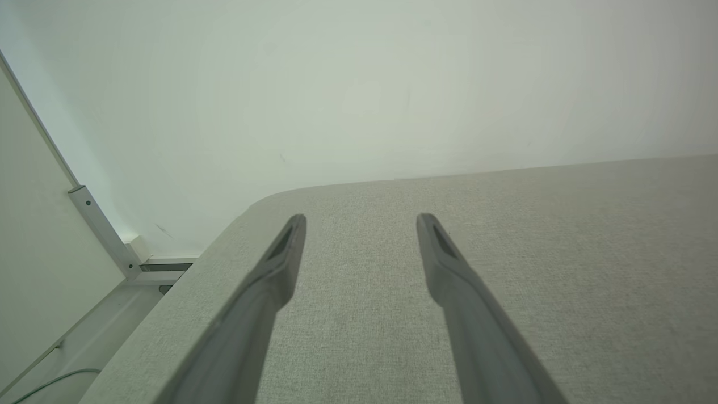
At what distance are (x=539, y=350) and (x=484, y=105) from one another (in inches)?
20.99

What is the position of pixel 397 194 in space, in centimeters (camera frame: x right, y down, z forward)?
(6.2, -1.2, 44.6)

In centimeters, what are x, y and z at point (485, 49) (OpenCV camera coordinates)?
(25.2, -30.7, 55.7)

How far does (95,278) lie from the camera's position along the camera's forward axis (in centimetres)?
74.7

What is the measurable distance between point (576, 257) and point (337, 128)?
0.53 meters

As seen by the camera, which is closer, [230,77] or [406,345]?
[406,345]

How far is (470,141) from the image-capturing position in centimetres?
64.0

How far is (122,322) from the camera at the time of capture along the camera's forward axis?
0.79 meters

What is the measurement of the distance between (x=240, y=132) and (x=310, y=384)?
2.081 feet

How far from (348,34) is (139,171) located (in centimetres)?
69.2

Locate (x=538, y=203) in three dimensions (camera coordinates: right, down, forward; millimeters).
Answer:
(236, 2, 359)

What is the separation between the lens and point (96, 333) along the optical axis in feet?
2.39

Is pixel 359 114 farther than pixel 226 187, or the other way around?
pixel 226 187

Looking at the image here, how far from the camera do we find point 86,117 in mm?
724

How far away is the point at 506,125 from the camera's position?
2.021ft

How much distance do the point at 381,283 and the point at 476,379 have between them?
0.22m

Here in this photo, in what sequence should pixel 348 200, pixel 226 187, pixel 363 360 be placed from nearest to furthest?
pixel 363 360 < pixel 348 200 < pixel 226 187

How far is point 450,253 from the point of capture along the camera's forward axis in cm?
8.7

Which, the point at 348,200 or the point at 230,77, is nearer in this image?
the point at 348,200

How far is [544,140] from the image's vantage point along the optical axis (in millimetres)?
621

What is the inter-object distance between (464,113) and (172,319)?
0.64m

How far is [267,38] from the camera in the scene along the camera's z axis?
1.961 ft

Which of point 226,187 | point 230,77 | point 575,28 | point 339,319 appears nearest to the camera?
point 339,319
